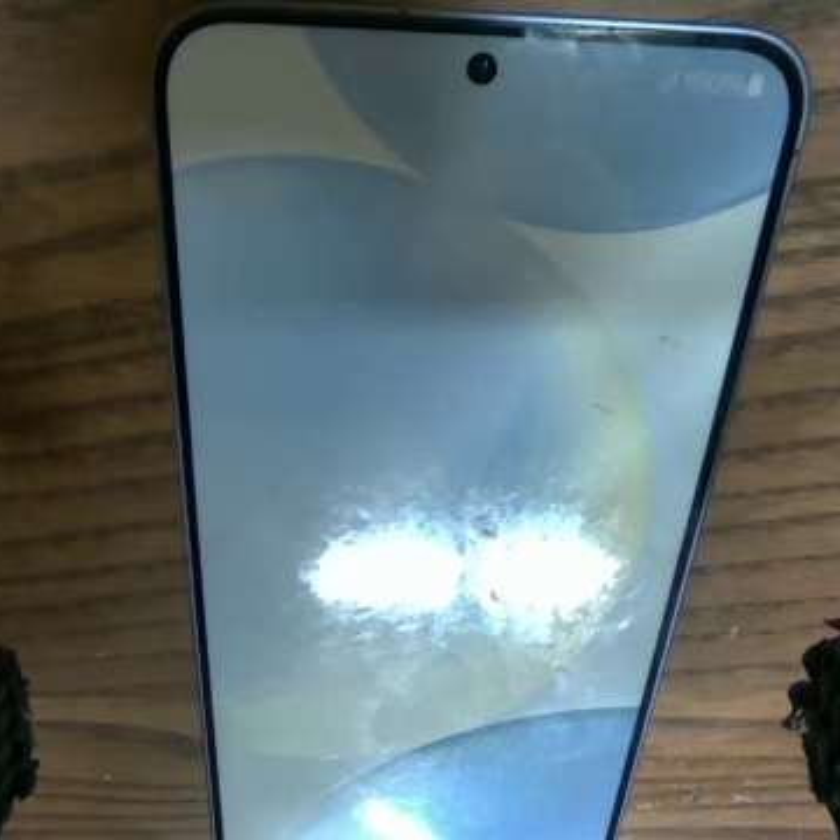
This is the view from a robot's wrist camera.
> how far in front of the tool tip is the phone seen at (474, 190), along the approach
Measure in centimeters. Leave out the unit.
2.2
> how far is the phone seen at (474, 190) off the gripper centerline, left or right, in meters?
right 0.010
